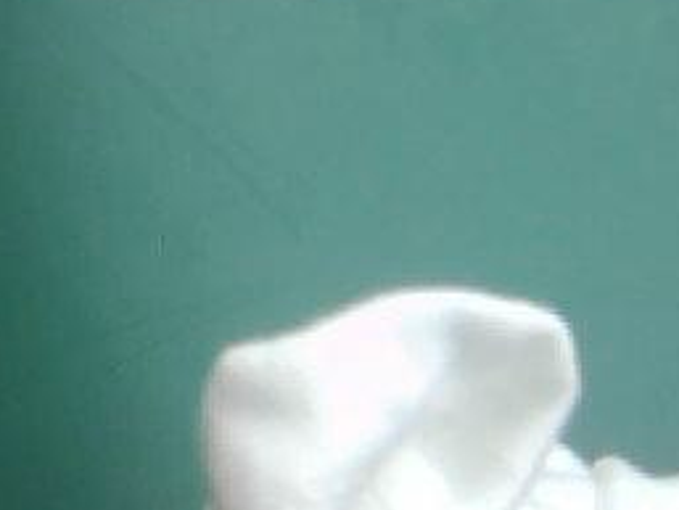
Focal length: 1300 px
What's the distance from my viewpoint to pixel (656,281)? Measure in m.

0.432 metres.

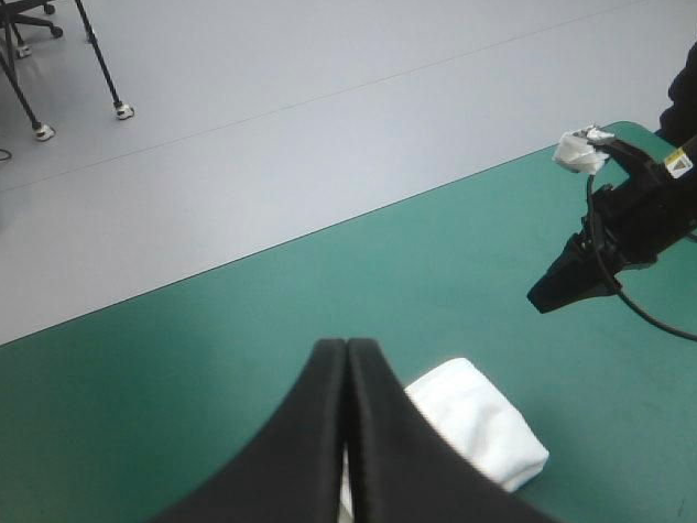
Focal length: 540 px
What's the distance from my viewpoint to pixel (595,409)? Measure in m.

0.597 metres.

